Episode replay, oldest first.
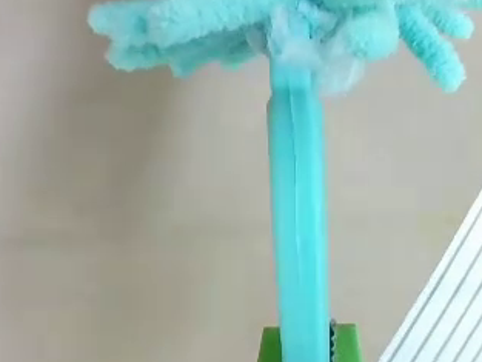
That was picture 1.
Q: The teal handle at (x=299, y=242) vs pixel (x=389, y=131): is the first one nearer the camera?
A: Yes.
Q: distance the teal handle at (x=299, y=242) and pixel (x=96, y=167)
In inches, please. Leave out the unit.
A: 9.1
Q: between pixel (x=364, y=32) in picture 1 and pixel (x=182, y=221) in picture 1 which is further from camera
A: pixel (x=182, y=221) in picture 1
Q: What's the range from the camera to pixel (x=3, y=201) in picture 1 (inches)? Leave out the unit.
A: 11.9
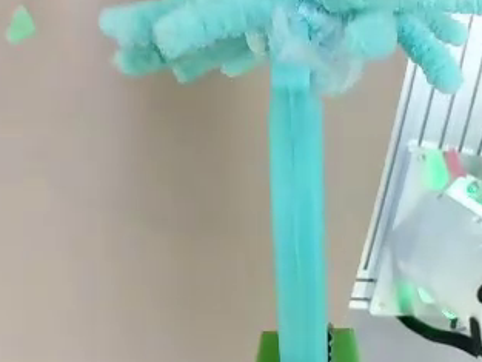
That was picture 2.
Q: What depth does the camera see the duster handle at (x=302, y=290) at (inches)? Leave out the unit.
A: 4.2
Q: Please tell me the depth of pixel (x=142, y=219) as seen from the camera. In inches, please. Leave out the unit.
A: 19.8
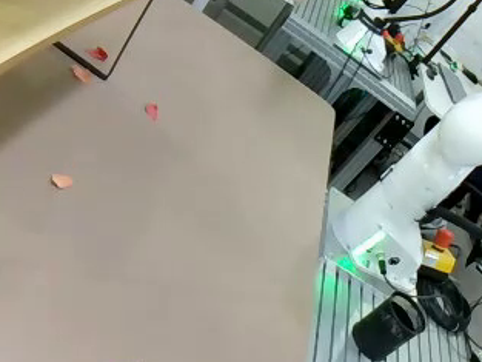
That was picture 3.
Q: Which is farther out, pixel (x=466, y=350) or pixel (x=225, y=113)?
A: pixel (x=466, y=350)
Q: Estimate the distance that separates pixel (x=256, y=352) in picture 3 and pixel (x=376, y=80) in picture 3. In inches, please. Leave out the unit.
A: 64.1
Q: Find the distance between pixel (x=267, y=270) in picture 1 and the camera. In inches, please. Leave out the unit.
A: 14.1
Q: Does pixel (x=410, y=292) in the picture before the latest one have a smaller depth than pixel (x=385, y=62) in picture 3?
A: Yes.
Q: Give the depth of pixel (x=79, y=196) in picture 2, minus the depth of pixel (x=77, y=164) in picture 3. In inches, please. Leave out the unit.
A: -5.3
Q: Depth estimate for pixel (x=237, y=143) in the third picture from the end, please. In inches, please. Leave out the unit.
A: 13.2
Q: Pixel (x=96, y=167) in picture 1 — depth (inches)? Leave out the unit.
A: 12.4
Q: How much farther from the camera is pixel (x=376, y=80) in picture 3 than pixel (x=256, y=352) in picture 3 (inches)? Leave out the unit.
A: 57.1
